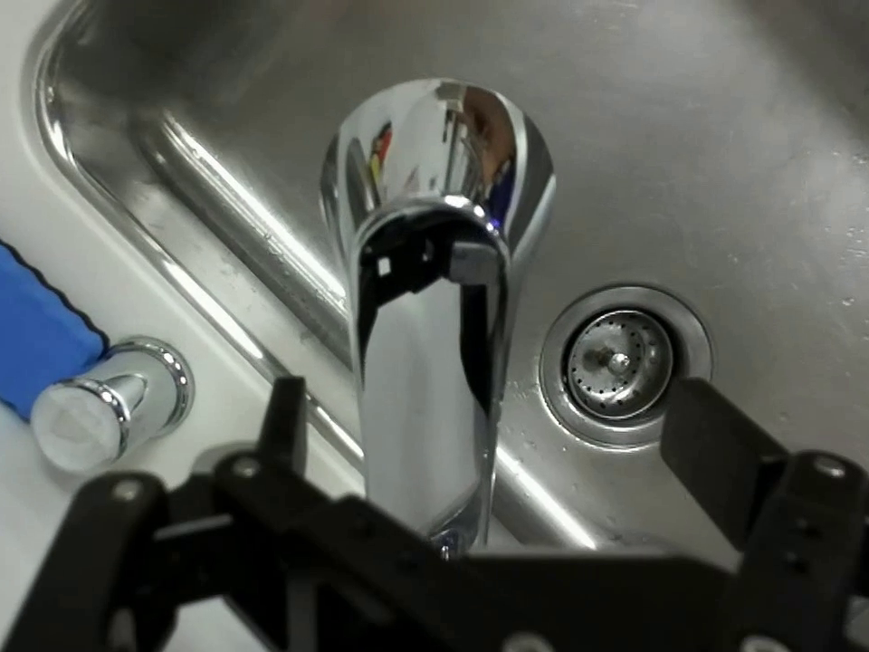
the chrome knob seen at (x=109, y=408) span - 7.8cm
